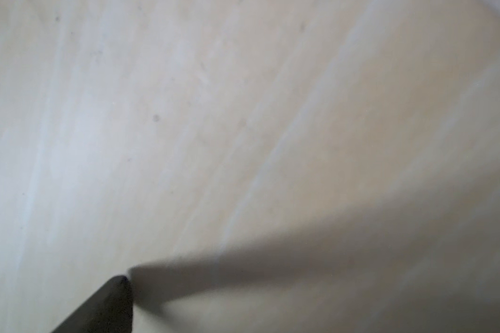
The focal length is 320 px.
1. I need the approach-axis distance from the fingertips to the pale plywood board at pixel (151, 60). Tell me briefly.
That'd be 0.3 in.
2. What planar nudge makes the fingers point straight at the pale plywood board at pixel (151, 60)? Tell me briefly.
Shift it 1.1 in to the left and 2.6 in up.
